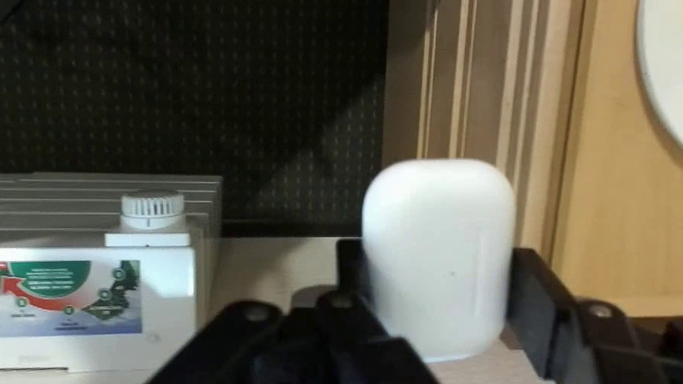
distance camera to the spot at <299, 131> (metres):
1.161
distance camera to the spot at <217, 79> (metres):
1.120
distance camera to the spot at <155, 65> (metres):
1.101
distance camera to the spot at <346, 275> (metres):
0.140
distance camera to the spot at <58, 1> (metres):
1.055
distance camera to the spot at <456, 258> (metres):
0.154
